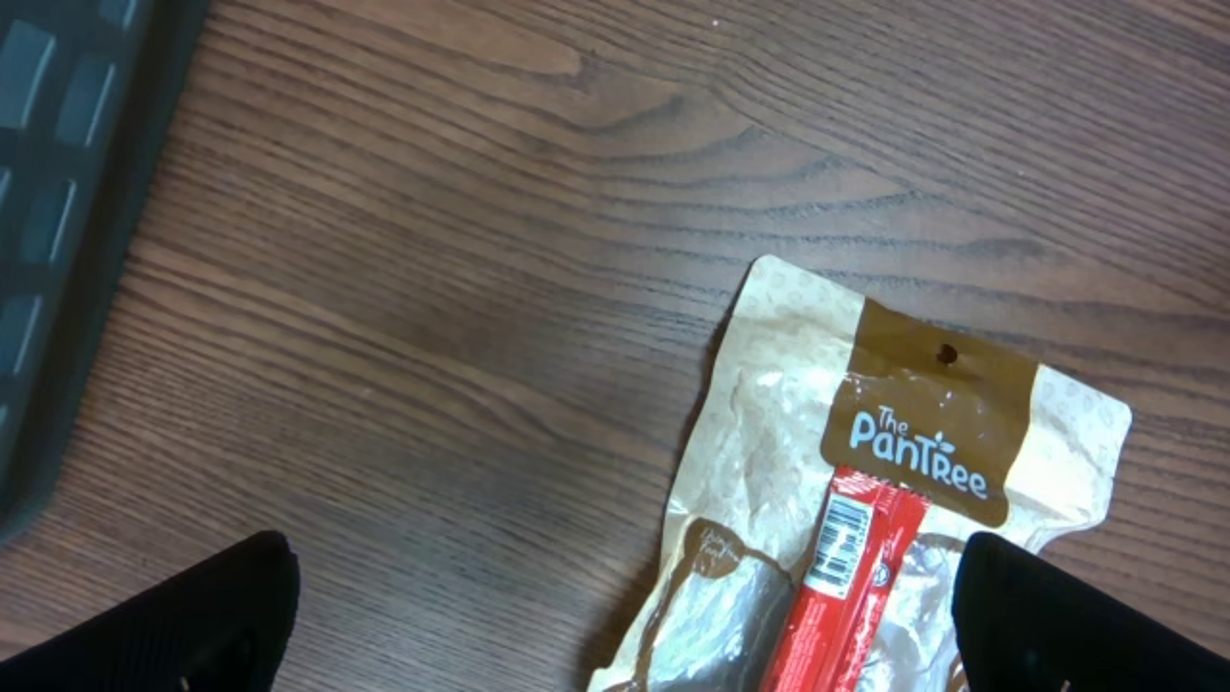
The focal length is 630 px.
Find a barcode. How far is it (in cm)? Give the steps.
Pixel: (848, 516)
Edges: (825, 592), (854, 500)
Span in pixels = sqrt((854 - 825)^2 + (592 - 500)^2) = 96 px
Actual span: about 3.2 cm
Depth = focal length * actual span / span in pixels = 630 * 3.2 / 96 = 21.0 cm
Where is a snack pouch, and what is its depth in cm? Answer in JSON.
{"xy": [852, 387], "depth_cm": 21.9}
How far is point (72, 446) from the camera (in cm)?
23.6
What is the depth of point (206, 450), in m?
0.237
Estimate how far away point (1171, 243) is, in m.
0.235
